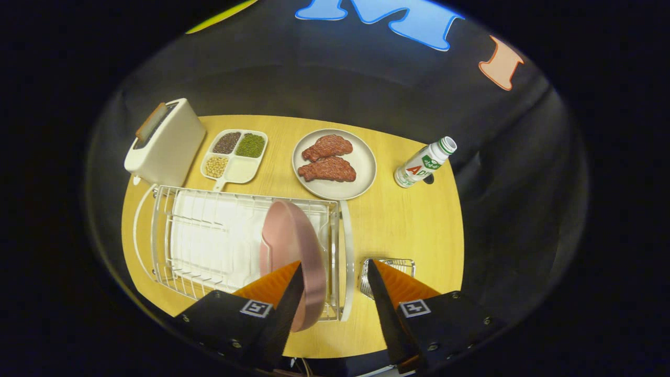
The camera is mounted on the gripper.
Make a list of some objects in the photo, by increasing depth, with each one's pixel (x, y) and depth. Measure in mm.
metal dish rack: [407, 266], 275 mm
white bottle: [432, 156], 303 mm
white divided tray: [238, 169], 339 mm
brown meat steak: [333, 168], 384 mm
brown meat steak: [332, 145], 410 mm
white round plate: [362, 158], 427 mm

